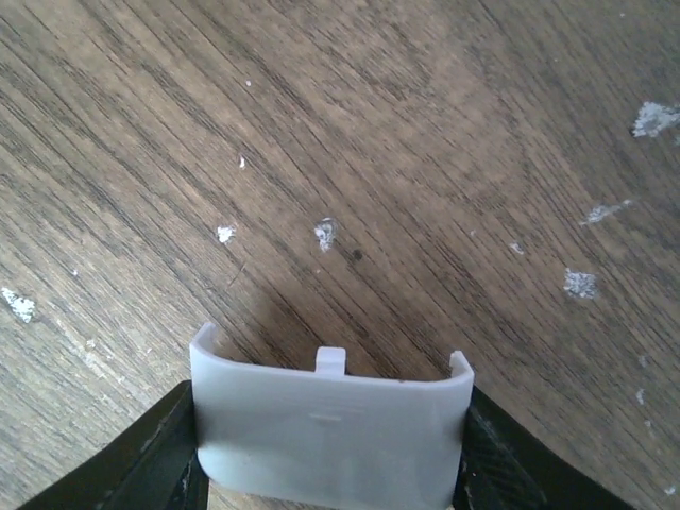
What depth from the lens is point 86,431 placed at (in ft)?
0.328

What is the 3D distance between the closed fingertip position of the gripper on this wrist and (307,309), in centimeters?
2.4

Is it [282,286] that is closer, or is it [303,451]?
[303,451]

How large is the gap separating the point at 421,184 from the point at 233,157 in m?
0.045

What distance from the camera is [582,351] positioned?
0.101m

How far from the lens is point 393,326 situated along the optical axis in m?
0.100

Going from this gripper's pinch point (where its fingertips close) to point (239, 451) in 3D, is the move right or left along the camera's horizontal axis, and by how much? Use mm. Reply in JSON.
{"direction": "left", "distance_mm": 20}

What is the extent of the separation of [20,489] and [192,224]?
0.077 meters

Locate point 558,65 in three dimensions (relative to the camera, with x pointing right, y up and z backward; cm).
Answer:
(5.3, 4.5, -9.8)

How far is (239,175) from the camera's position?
0.321 feet

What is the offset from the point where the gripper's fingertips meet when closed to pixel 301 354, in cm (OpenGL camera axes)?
(-1.0, 1.0, -0.5)

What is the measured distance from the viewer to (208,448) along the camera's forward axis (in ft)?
0.264

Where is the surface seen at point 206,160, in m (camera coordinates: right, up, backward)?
(-0.031, 0.022, -0.098)

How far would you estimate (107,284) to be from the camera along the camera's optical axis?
0.098 m

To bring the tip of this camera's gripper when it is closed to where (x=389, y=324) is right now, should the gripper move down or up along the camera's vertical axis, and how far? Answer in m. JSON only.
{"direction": "up", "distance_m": 0.018}

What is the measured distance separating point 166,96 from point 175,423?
7.2cm

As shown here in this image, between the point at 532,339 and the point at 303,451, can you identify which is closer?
the point at 303,451

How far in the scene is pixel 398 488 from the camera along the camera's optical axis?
78mm

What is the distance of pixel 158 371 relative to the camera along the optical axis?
0.327ft

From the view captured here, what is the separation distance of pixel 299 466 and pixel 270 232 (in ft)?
0.166

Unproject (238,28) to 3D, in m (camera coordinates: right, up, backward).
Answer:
(-0.023, 0.053, -0.096)

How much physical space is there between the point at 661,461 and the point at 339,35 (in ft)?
0.430

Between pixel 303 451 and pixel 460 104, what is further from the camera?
pixel 460 104

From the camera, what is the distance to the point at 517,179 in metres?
0.099

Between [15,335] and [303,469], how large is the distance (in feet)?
0.253
